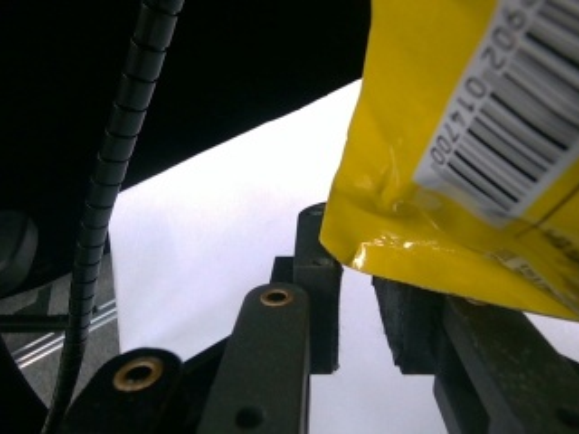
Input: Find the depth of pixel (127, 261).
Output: 12.5 inches or so.
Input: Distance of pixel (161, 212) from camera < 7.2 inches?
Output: no
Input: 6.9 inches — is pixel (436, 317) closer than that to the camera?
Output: yes
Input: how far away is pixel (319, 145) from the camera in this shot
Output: Estimated at 13.8 inches.
